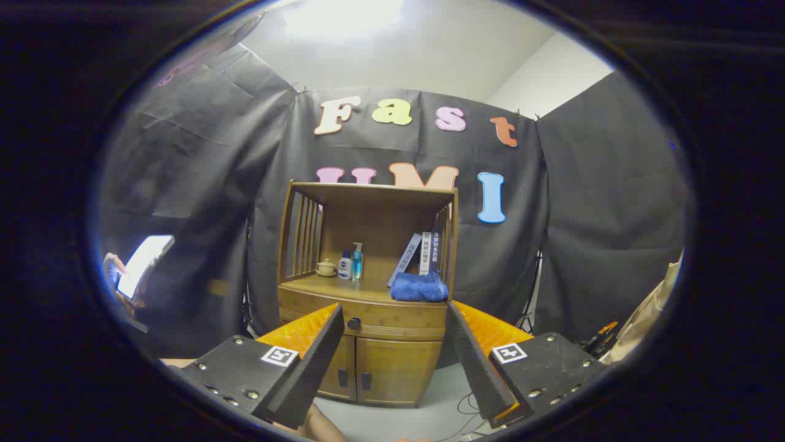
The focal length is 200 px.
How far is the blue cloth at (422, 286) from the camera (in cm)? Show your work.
Physical size ≈ 16.4 cm
Edge pixels: (391, 286), (446, 286)
Size in the image = 446 - 391 = 55 px
Distance from the camera = focal length × physical size / size in the image = 200 × 16.4 / 55 = 59.6 cm
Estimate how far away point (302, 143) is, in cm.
96.7
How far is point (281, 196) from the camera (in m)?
0.916
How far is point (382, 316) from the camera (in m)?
0.536
